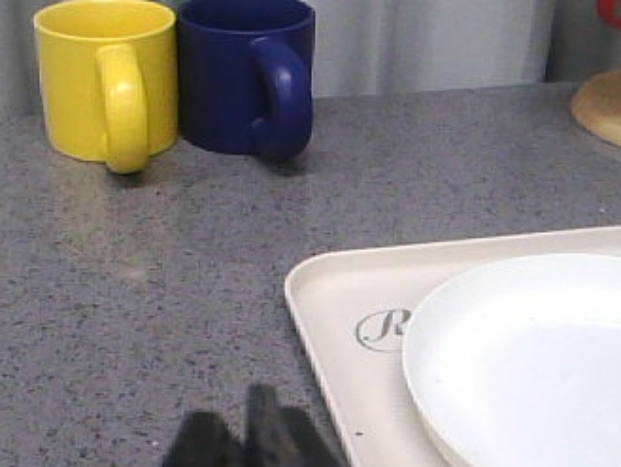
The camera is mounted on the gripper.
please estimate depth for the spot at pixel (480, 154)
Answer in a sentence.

The z-distance from the camera to the spot at pixel (480, 154) is 607 millimeters.

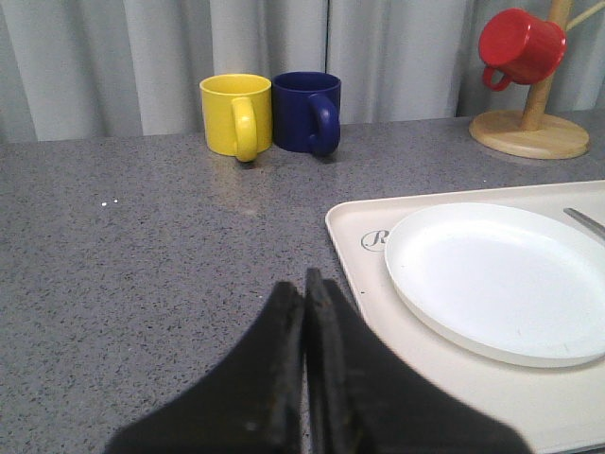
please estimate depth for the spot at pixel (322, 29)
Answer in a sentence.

The z-distance from the camera to the spot at pixel (322, 29) is 612 millimeters.

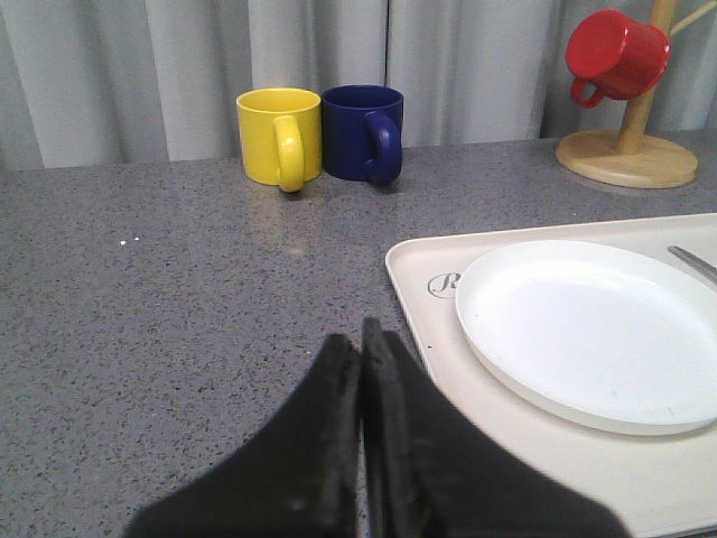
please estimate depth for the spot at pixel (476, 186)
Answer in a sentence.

The z-distance from the camera to the spot at pixel (476, 186) is 584 millimeters.

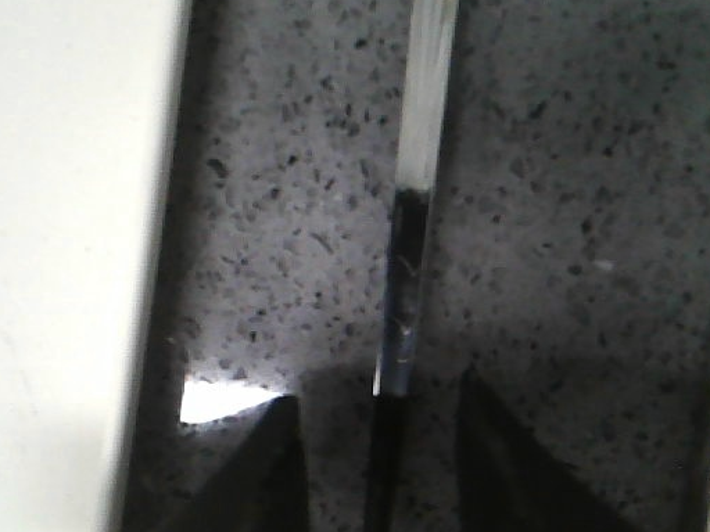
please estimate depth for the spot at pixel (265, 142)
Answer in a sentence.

The z-distance from the camera to the spot at pixel (265, 142) is 131 millimeters.

